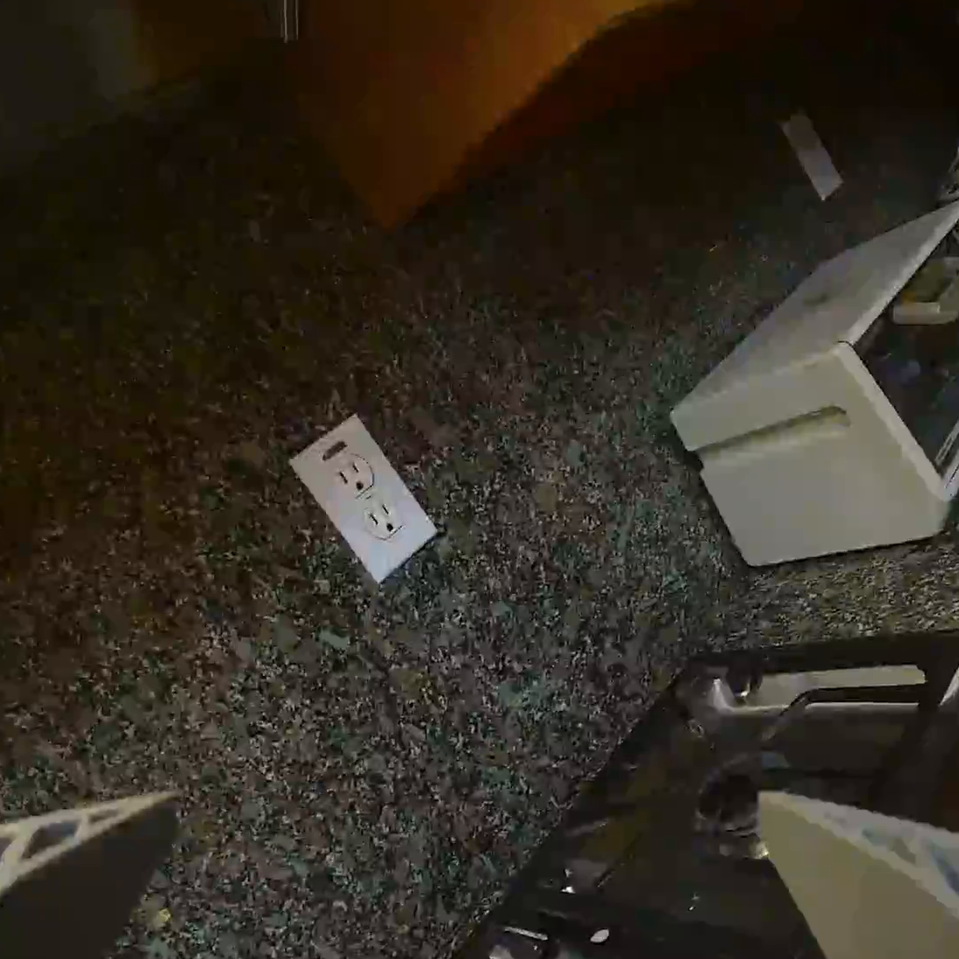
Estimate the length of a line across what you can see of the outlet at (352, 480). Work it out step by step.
Real size ≈ 11.2 cm
Opposite edges: (321, 436), (407, 557)
Apparent size = sqrt((407 - 321)^2 + (557 - 436)^2) = 148 px
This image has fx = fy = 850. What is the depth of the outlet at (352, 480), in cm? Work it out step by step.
Distance = focal length * real size / apparent size = 850 * 11.2 / 148 = 64.3 cm
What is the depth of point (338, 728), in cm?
61.2
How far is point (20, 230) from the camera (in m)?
0.529
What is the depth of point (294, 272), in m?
0.636
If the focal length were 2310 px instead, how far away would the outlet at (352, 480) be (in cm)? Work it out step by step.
Distance = focal length * real size / apparent size = 2310 * 11.2 / 148 = 174.8 cm
